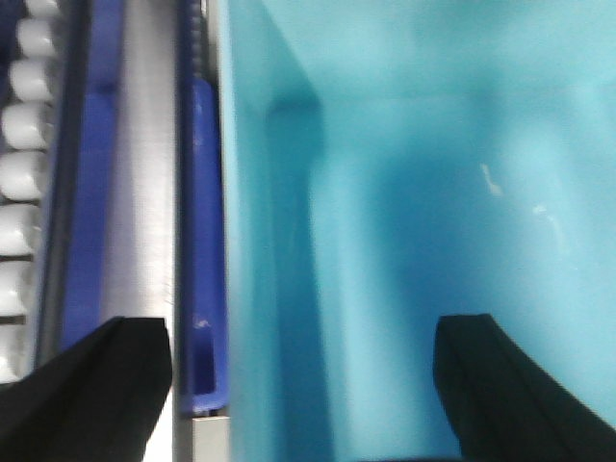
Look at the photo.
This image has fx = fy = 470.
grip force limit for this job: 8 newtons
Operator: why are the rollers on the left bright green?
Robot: they aren't green, the rollers on the left are white.
Operator: Is the camera more than 45 cm away from the light blue bin near (432, 193)? Answer in JSON.
Robot: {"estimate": false}
Operator: what's the real distance the spot at pixel (64, 390) to the spot at pixel (24, 120)
Use centimeters. Answer in JSON.
Robot: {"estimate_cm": 26.1}
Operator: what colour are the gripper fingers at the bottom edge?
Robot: black or very dark
Operator: Distance of the light blue bin near (432, 193) relative to the spot at pixel (394, 192) in centimeters? Answer in JSON.
Robot: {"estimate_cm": 2.0}
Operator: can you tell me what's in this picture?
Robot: it's a close-up looking down into an empty-looking light blue plastic bin, with a row of white rollers and a metal rail to its left and dark gripper fingers at the bottom.
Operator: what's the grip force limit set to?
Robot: the grip force limit is 8 newtons.
